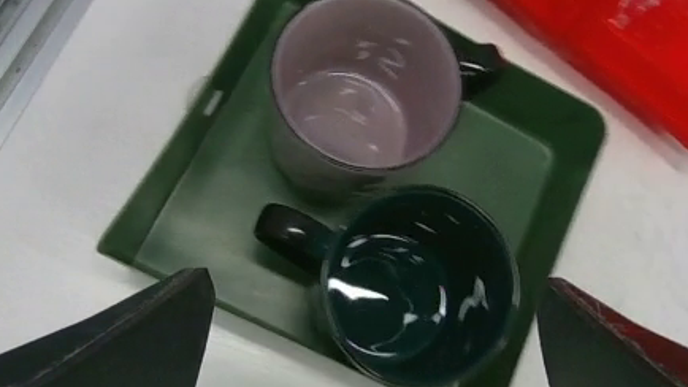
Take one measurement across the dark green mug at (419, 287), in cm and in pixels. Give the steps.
Actual size ≈ 9.1 cm
Endpoints: (313, 301), (518, 275)
Size in pixels = √((518 − 313)² + (301 − 275)²) = 207 px
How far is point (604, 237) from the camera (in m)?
0.390
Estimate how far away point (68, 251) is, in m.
0.318
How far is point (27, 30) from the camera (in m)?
0.342
